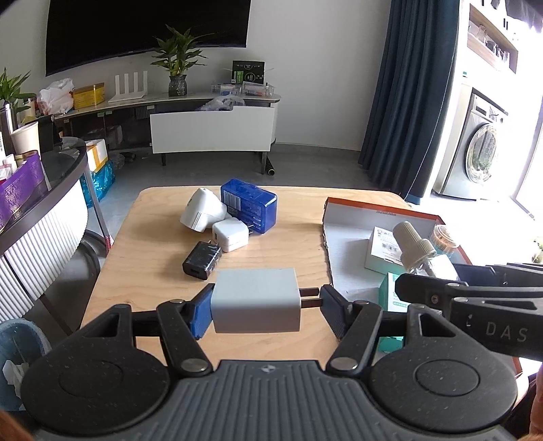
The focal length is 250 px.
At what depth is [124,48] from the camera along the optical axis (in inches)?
39.19

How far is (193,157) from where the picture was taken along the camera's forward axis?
4.938 feet

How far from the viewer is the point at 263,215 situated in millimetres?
356

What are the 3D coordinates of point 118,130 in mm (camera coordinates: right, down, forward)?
(-848, -575, 1153)

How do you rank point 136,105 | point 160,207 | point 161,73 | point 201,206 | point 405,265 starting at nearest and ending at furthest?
point 405,265, point 201,206, point 160,207, point 136,105, point 161,73

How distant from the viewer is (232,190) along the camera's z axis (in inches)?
14.57

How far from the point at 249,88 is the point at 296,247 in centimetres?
119.0

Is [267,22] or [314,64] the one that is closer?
[267,22]

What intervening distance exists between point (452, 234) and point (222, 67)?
147.7 centimetres

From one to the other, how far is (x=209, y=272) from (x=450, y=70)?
1.33 m

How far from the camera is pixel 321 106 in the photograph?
1.50 metres

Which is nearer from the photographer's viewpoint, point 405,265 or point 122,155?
point 405,265

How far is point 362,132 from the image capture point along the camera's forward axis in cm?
164.1

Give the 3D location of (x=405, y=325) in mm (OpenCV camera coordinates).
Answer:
(51, 35, 81)

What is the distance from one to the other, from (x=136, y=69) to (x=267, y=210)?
145.1cm

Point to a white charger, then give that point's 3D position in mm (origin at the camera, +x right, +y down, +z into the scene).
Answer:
(256, 303), at (-7, 35, 122)

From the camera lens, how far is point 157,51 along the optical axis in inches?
38.38

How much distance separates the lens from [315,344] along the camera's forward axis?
0.799ft
